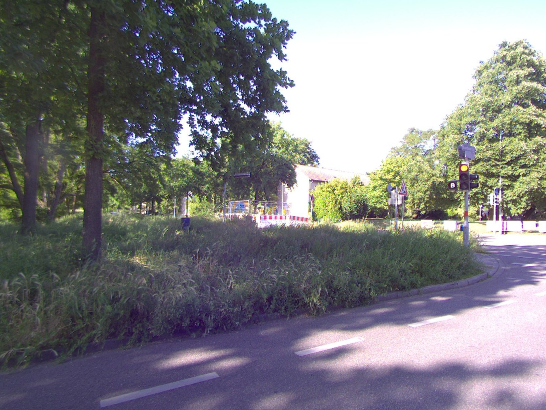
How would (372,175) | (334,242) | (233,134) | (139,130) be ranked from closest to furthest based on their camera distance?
(233,134) < (139,130) < (334,242) < (372,175)

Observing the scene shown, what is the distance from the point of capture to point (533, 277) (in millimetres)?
8016

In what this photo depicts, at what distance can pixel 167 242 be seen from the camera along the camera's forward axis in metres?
8.57

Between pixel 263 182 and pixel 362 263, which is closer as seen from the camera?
pixel 362 263

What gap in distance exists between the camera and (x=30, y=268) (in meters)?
5.59

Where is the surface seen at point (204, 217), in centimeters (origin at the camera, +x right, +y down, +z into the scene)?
(-337, 60, 1664)

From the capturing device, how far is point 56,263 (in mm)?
5500

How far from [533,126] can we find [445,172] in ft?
25.6

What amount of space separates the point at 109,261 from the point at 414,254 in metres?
6.17

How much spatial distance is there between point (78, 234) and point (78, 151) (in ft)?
4.19

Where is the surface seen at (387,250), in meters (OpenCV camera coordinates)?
(2.65, 1.01, 7.76)

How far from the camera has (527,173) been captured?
2570cm

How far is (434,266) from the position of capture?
7422 millimetres

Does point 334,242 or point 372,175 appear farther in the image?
point 372,175

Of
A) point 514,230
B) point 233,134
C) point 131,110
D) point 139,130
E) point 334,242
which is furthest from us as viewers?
point 514,230

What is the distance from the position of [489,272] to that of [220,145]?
305 inches

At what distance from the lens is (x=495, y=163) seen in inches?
1129

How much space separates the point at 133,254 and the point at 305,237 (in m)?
4.11

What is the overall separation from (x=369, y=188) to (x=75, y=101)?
40.8m

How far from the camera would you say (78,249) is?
17.4 ft

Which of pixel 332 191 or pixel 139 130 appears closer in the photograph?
pixel 139 130

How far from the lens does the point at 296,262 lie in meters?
7.08

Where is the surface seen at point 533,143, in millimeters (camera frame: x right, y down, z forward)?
(20870, -4748, 27038)
